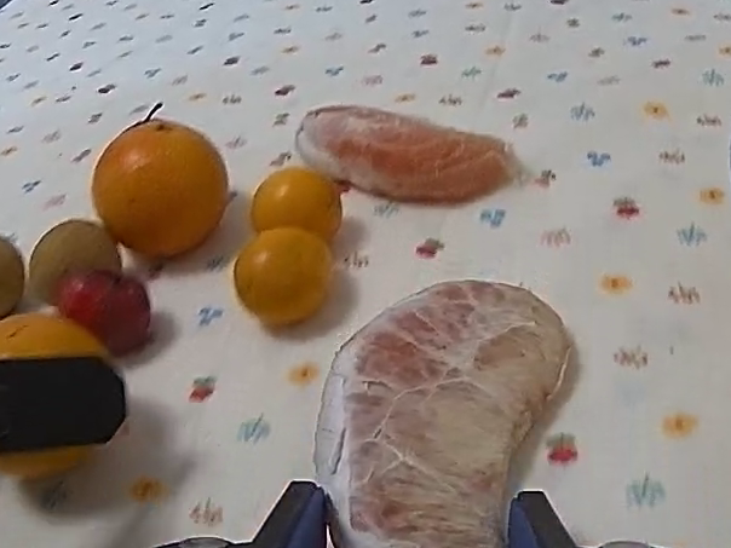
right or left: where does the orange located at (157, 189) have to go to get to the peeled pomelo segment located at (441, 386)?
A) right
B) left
A
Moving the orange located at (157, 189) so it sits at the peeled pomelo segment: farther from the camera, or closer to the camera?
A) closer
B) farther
A
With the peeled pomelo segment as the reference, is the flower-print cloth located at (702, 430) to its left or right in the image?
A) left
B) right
B
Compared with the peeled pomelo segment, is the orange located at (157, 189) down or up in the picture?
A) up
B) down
A
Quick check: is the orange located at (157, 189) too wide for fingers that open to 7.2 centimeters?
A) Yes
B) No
B
